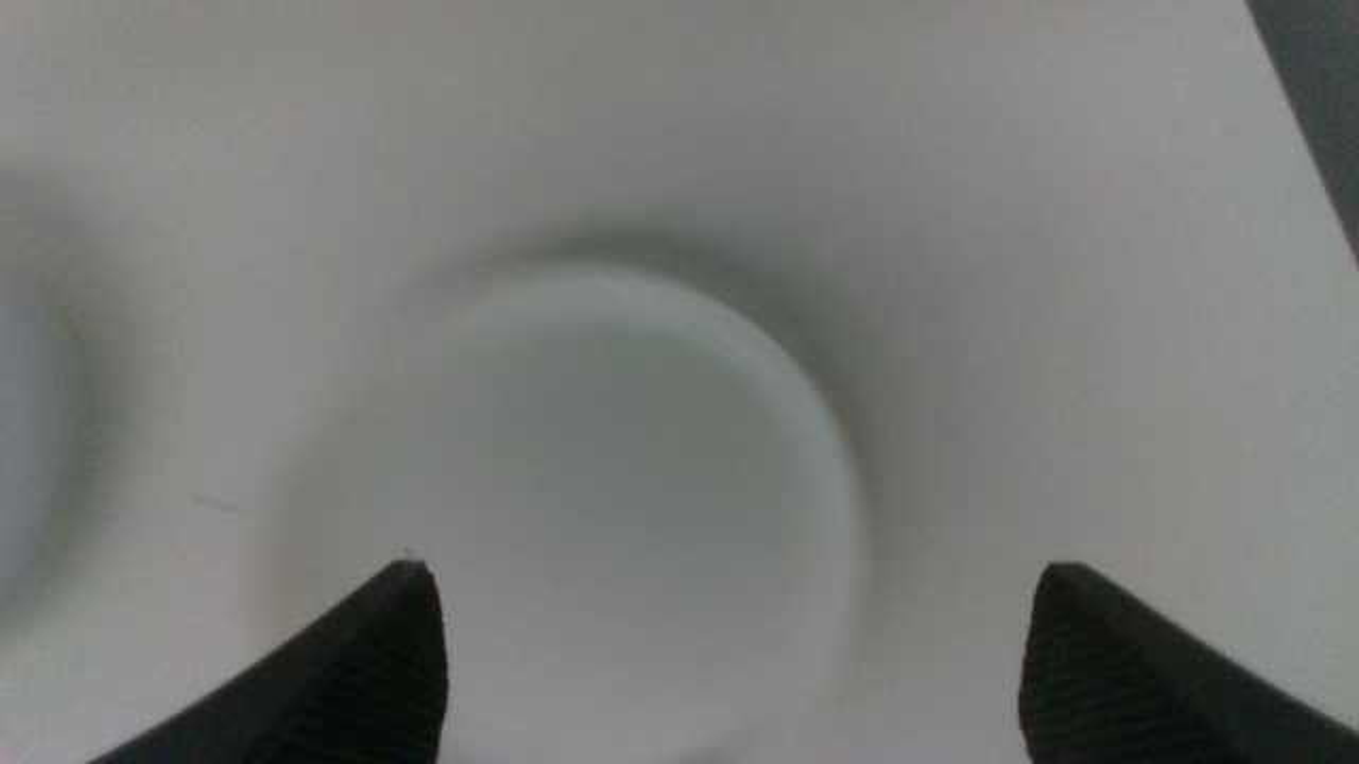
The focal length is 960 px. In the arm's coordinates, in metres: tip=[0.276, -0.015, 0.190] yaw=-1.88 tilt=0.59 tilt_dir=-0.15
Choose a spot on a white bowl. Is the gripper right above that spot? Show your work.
White bowl: at (595, 489)
Going straight down, the gripper lands at: (763, 628)
Gap right in the image: about -0.054 m
Gap up in the image: about 0.045 m
Image right, in the arm's axes = (cos(yaw), sin(yaw)) = (cos(-1.88), sin(-1.88)) = (-0.304, -0.953)
Image up, in the arm's axes = (-sin(yaw), cos(yaw)) = (0.953, -0.304)
Move = gap right * image right + gap up * image up = -0.054 * (-0.304, -0.953) + 0.045 * (0.953, -0.304) = (0.059, 0.038) m
Target = tip + move = (0.276, -0.015) + (0.059, 0.038) = (0.335, 0.023) m
Length of the move = sqrt(0.059^2 + 0.038^2) = 0.070 m
Lined up (within 0.02 m)? 0.070 >= 0.02, so no
